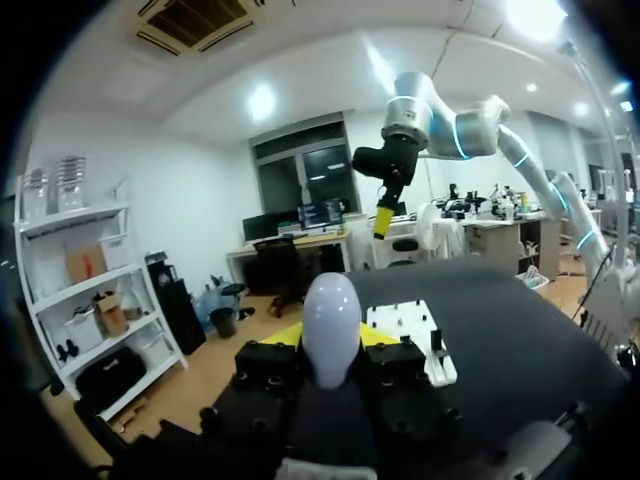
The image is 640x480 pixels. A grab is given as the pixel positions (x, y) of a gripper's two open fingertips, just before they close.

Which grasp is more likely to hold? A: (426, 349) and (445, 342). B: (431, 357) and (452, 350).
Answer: A

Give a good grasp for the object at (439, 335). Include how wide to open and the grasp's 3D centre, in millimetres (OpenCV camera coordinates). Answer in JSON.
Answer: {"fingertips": [[426, 349], [446, 342]], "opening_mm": 43, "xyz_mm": [197, 187, 319]}

